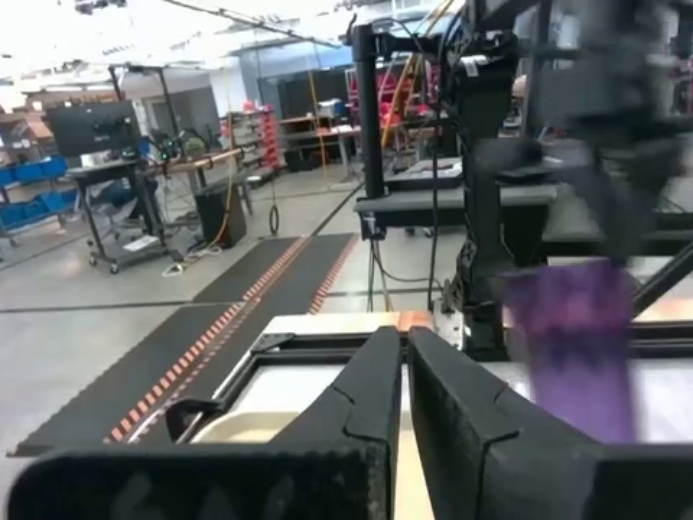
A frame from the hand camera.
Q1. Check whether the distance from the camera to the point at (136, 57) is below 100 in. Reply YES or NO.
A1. NO

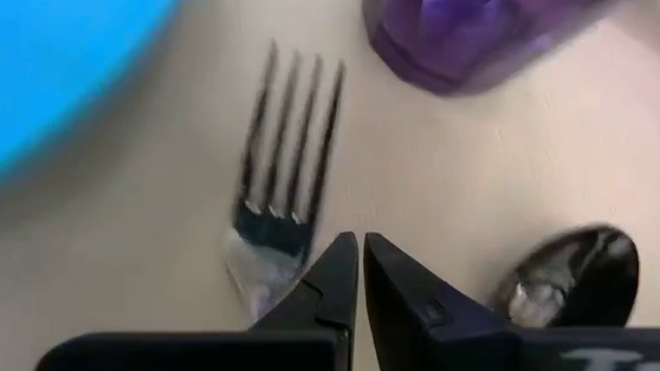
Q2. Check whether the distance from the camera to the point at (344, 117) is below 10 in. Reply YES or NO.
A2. YES

